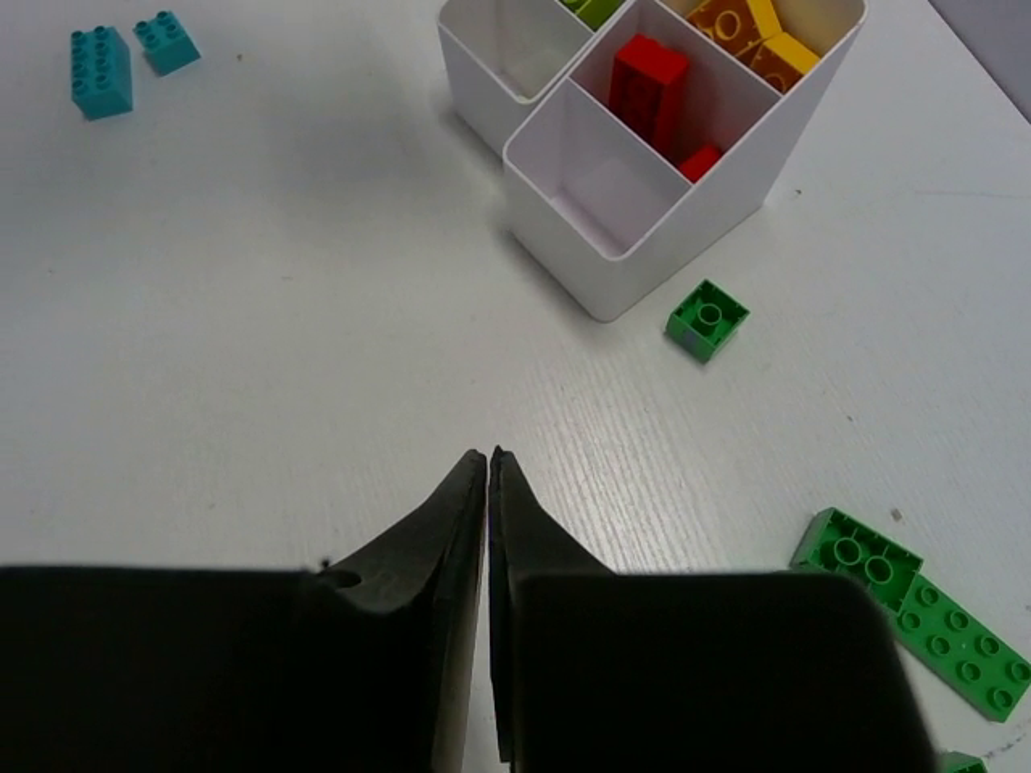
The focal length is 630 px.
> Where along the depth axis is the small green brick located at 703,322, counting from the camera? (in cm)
35.0 centimetres
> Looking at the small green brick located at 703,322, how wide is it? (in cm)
3.9 centimetres
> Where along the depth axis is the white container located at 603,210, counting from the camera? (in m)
0.380 metres
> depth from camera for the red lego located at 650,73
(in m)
0.301 metres
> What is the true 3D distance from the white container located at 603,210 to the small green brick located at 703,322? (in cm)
9.3 centimetres
